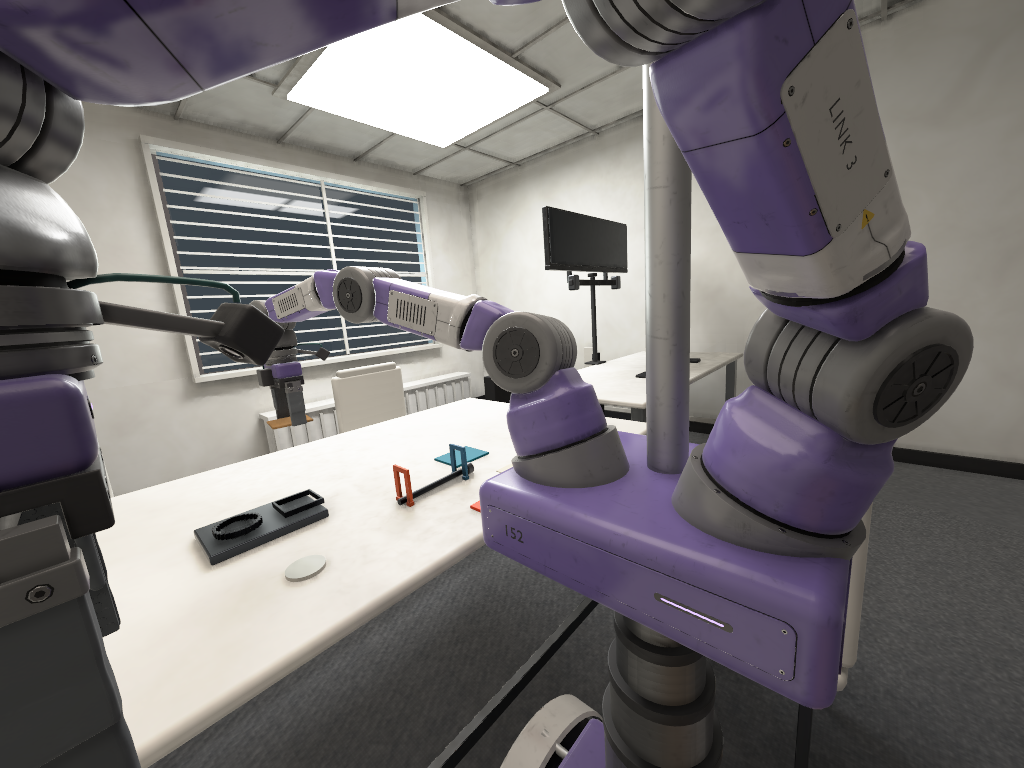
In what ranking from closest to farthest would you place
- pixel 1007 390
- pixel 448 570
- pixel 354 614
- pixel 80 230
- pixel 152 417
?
pixel 80 230 → pixel 354 614 → pixel 448 570 → pixel 1007 390 → pixel 152 417

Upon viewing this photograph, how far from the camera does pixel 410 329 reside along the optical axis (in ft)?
2.043

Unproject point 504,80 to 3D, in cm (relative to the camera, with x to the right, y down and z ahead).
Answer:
(-4.9, -198.7, 257.3)

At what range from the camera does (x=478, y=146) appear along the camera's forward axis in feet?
12.103

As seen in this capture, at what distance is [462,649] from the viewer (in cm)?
139.7

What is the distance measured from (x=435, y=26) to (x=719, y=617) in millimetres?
2742

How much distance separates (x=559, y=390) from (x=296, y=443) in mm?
3443

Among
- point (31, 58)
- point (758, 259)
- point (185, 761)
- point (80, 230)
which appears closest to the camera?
point (31, 58)

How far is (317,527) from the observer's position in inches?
33.41

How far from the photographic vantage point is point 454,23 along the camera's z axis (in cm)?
206.7

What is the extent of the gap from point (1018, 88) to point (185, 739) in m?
3.914

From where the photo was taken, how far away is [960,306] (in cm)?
231.3

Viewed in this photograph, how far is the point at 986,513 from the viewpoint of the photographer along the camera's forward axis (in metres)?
1.966

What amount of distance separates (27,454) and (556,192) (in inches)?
172.30

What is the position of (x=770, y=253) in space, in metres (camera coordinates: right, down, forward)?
(0.174, -0.088, 0.264)

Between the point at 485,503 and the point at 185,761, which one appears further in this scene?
the point at 185,761

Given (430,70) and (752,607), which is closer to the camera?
(752,607)

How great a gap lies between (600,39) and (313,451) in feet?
4.686

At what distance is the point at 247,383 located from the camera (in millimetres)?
3246

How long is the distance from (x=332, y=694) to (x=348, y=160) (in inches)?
160.82

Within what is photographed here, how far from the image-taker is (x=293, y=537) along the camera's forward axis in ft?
2.676

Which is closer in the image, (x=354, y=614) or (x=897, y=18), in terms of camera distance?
(x=354, y=614)

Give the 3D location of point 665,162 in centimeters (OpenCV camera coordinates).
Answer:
(17.0, -24.5, 43.5)
